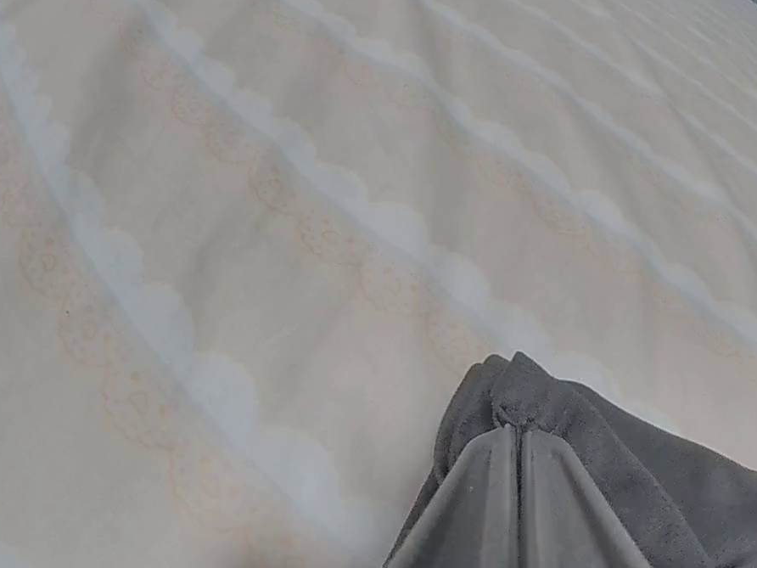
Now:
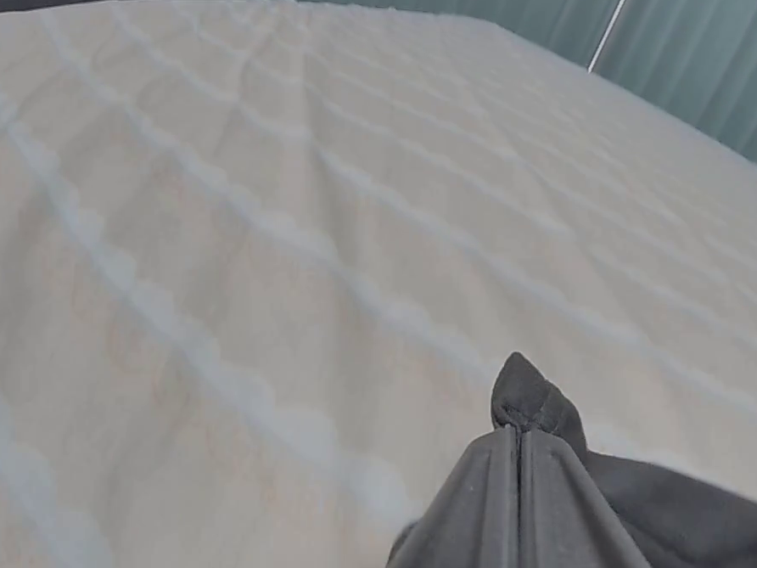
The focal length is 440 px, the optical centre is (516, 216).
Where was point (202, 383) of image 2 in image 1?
[298, 176]
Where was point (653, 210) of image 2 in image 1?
[743, 89]
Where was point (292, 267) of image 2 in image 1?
[388, 85]
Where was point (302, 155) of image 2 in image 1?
out of view
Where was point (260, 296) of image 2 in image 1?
[358, 107]
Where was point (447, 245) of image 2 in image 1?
[540, 84]
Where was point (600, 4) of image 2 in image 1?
out of view
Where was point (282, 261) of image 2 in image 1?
[378, 79]
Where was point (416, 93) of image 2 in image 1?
out of view
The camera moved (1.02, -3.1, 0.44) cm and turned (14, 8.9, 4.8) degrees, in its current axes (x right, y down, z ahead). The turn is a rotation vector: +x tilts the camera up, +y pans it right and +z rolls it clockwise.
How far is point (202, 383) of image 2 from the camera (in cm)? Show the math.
Same point in image 1: (298, 176)
Lens distortion: too large to triangulate
Depth by eye: about 13.0 cm
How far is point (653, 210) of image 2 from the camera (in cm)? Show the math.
Same point in image 1: (743, 89)
Lens distortion: too large to triangulate
Depth by eye: about 44.6 cm
